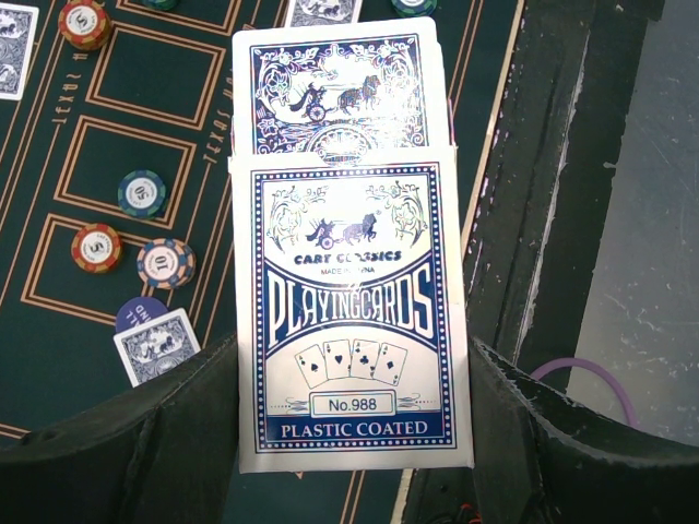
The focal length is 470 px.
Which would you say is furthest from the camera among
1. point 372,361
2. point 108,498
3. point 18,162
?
point 18,162

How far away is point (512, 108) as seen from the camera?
0.41m

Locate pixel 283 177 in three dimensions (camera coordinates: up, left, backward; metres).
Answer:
(0.024, 0.019, -0.136)

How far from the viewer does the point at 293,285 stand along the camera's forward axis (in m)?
0.13

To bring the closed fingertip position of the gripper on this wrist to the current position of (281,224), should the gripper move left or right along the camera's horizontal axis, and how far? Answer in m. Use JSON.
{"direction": "left", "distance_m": 0.020}

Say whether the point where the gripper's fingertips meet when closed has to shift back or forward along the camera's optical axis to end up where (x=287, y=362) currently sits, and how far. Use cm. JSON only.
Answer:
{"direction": "back", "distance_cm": 2.1}

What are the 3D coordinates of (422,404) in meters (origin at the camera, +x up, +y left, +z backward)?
(-0.037, -0.019, -0.122)

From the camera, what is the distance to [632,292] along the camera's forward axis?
1.277 feet

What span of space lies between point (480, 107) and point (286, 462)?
1.224 ft

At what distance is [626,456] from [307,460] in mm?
89

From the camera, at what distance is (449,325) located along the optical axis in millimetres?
124

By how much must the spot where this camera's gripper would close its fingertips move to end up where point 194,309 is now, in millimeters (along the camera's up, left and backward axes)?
(-15, 133, -261)

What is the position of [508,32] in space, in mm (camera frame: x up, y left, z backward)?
(211, -146, -420)

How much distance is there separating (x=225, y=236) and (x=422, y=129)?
307 millimetres

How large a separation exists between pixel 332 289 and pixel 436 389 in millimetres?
38

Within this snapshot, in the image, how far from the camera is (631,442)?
0.07 meters

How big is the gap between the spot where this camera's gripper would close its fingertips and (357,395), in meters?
0.03

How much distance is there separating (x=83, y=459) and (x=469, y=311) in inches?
14.27

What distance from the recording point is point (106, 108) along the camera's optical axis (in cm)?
42.9

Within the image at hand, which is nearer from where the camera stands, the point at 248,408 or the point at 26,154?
the point at 248,408

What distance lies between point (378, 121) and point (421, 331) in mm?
62

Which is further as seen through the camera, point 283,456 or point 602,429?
point 283,456

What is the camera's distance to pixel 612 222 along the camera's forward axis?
1.299 feet

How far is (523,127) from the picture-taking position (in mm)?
411

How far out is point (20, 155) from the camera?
0.43 meters

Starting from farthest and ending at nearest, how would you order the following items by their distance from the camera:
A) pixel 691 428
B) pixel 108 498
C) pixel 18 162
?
pixel 18 162 > pixel 691 428 > pixel 108 498
